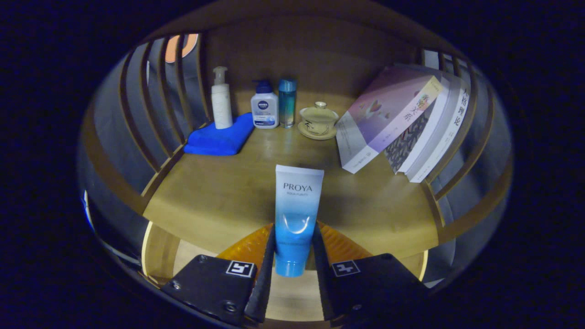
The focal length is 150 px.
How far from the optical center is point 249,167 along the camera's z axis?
20.8cm

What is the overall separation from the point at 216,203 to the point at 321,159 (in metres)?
0.167

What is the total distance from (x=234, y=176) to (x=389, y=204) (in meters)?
0.217

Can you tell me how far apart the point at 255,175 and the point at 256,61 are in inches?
9.21

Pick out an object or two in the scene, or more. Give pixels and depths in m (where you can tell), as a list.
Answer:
- lotion bottle [264,107]
- white pump bottle [221,98]: 0.222 m
- folded blue cloth [221,137]
- lidded cup [318,119]
- tabletop [219,201]: 0.159 m
- blue bottle [287,102]

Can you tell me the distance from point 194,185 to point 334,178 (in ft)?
0.658

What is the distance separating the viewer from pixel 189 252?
101 millimetres

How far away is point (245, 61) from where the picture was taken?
0.616 ft

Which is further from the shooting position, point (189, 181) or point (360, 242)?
point (189, 181)

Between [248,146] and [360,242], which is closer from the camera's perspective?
[360,242]

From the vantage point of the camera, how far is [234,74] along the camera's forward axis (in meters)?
0.208

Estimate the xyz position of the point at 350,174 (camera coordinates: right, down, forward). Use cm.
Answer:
(7.8, 1.2, 20.5)

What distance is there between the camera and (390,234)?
13.1 centimetres

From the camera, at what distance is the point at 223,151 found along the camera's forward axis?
8.46 inches

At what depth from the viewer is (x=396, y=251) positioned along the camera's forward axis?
11.2cm

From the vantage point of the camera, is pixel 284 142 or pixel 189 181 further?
pixel 284 142

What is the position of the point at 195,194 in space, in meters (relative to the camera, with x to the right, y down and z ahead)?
(-0.137, 0.043, 0.162)

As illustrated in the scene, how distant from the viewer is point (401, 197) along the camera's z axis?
171mm
